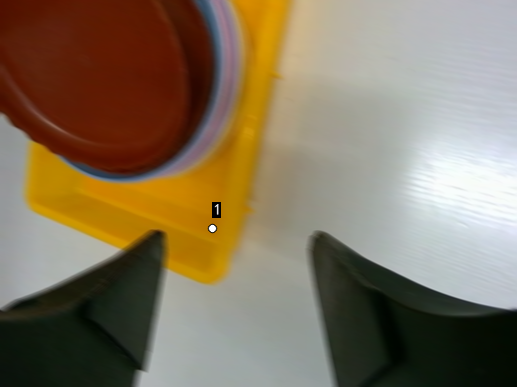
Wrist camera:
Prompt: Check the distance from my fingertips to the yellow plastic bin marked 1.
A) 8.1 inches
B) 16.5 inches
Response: A

